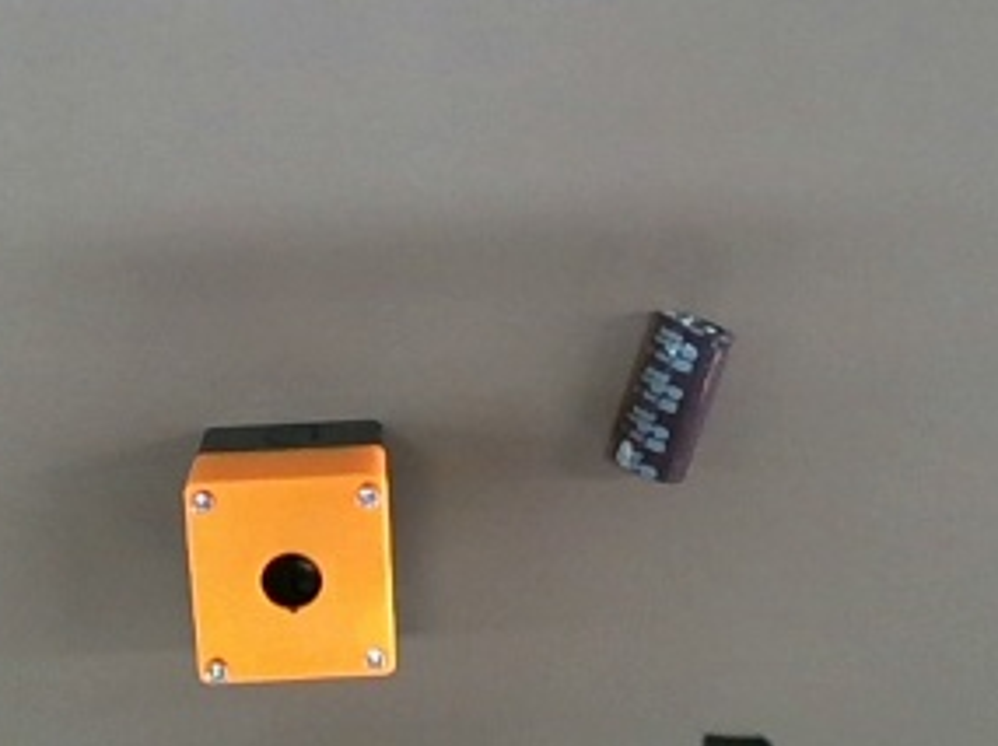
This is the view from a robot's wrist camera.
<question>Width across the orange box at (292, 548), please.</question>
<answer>Close to 7.1 centimetres.</answer>
